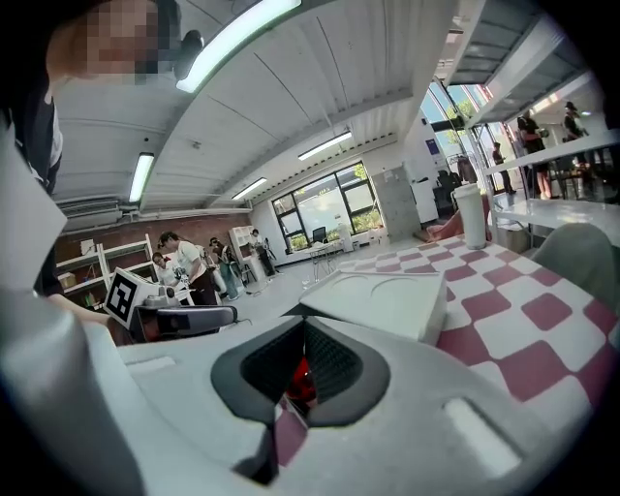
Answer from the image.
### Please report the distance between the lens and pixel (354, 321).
Roughly 0.18 m.

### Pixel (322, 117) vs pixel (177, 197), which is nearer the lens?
Pixel (322, 117).

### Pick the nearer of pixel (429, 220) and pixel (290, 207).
Pixel (429, 220).

